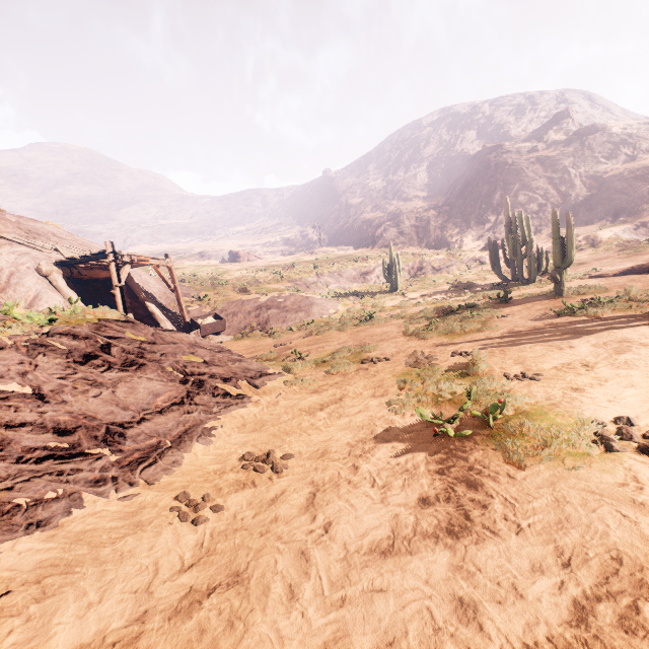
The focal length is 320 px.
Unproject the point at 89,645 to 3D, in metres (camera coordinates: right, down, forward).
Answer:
(-1.75, 2.40, 2.42)

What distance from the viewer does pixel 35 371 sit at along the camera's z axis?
16.6 feet

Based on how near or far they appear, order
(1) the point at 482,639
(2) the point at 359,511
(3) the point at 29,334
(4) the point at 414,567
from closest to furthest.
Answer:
(1) the point at 482,639 → (4) the point at 414,567 → (2) the point at 359,511 → (3) the point at 29,334

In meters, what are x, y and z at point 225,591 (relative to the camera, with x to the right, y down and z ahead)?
(-0.85, 2.30, 2.79)

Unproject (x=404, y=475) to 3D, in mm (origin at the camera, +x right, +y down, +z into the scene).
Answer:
(965, 1826, 3936)

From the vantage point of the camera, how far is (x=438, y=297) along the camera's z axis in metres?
20.6

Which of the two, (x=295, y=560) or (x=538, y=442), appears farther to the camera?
(x=538, y=442)

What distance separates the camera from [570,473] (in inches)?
137

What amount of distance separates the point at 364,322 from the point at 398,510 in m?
12.7

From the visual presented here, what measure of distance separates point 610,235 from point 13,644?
39.1m

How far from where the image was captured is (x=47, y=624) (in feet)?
8.31

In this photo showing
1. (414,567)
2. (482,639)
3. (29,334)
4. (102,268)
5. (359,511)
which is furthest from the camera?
(102,268)

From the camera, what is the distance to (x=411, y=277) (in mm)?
34062

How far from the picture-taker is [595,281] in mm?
15578

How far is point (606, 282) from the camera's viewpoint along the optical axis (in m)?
14.6

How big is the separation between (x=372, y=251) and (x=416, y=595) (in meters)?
55.7

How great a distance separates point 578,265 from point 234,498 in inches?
1139

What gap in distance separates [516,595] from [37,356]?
6.87 meters

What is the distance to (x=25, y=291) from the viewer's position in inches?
416

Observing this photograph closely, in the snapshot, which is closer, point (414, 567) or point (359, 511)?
point (414, 567)

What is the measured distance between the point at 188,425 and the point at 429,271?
107 ft

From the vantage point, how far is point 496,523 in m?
3.01

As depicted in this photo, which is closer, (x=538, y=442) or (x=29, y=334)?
(x=538, y=442)
